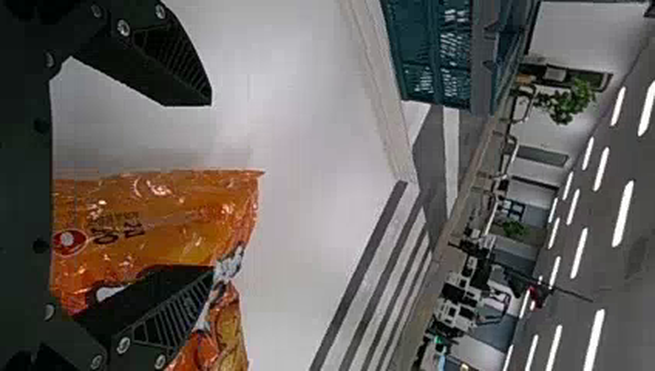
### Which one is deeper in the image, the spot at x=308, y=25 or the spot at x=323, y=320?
The spot at x=323, y=320

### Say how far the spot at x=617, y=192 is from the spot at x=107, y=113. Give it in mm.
8672 mm

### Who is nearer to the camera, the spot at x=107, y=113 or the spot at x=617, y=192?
The spot at x=107, y=113

